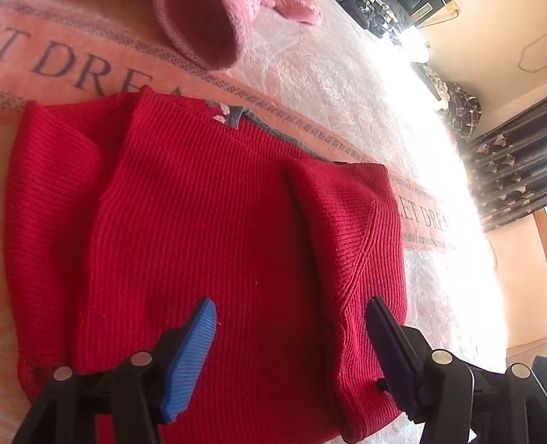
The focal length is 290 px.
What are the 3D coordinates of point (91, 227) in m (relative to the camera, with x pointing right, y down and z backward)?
(-0.103, 0.003, -0.140)

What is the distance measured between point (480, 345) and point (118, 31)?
0.86 m

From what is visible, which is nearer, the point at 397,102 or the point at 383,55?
the point at 397,102

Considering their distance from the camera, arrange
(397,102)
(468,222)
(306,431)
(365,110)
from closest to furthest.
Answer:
(306,431) → (365,110) → (397,102) → (468,222)

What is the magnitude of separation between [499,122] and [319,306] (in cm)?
302.9

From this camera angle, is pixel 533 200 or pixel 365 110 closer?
pixel 365 110

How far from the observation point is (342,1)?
2.711 feet

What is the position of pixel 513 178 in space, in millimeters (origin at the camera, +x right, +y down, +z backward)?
(2126, -402, -1896)

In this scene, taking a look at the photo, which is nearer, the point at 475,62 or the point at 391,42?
the point at 391,42

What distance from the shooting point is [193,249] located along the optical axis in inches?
7.01

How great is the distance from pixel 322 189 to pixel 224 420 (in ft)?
0.62

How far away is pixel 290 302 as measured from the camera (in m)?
0.20

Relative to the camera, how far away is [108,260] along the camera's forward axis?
0.14 metres

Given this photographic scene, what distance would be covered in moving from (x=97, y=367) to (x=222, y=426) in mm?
78

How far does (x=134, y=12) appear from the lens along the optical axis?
220mm

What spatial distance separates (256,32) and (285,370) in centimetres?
41.5

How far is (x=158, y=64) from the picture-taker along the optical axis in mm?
222

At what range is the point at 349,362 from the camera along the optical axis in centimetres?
17.6

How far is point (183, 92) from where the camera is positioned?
0.23 m

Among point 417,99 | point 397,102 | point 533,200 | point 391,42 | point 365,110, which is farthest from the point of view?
point 533,200

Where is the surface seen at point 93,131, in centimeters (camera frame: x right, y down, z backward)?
(-12.3, -6.1, -16.2)

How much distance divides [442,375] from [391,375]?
0.02 metres

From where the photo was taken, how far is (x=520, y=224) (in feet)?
6.00
